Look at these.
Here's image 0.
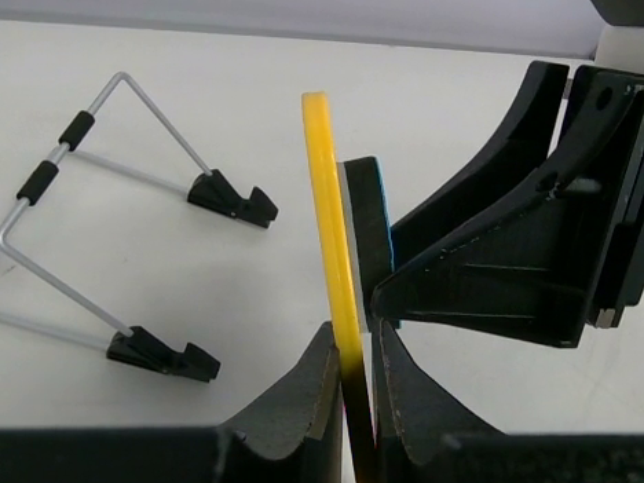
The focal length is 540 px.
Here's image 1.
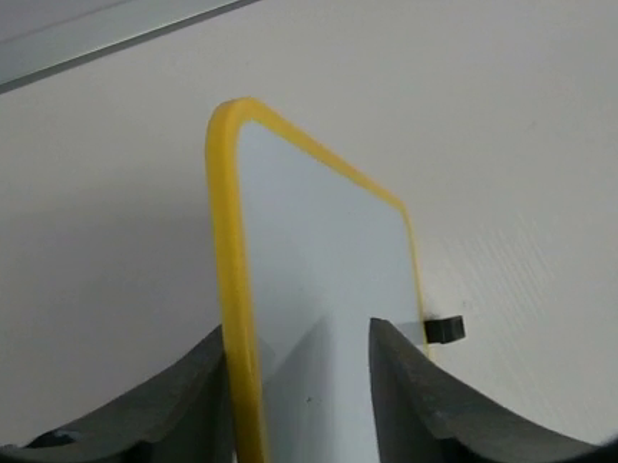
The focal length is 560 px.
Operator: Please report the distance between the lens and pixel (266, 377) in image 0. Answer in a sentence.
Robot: The range from the camera to pixel (266, 377) in image 0 is 15.7 inches.
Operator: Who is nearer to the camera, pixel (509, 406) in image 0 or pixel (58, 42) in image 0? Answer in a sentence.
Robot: In the depth comparison of pixel (509, 406) in image 0 and pixel (58, 42) in image 0, the closer one is pixel (509, 406) in image 0.
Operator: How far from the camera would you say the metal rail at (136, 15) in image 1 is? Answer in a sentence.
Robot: From the lens, the metal rail at (136, 15) in image 1 is about 13.1 inches away.
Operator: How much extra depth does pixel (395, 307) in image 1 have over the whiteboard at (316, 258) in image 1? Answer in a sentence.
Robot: With the whiteboard at (316, 258) in image 1 set to zero depth, pixel (395, 307) in image 1 sits at 3.5 inches.
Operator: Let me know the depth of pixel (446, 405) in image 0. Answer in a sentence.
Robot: Pixel (446, 405) in image 0 sits 3.4 inches from the camera.
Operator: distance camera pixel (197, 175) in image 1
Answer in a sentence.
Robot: The range from the camera to pixel (197, 175) in image 1 is 12.4 inches.
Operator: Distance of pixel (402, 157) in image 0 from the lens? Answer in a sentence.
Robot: The camera sees pixel (402, 157) in image 0 at a depth of 22.9 inches.
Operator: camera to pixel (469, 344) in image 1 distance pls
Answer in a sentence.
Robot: Pixel (469, 344) in image 1 is at a depth of 13.1 inches.
